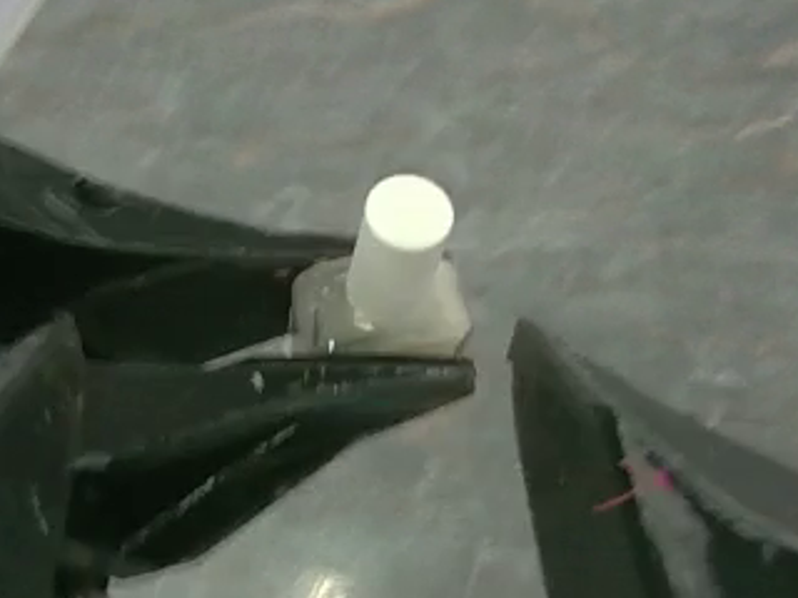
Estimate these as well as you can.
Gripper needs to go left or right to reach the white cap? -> Right.
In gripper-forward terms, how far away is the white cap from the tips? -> 1.1 inches.
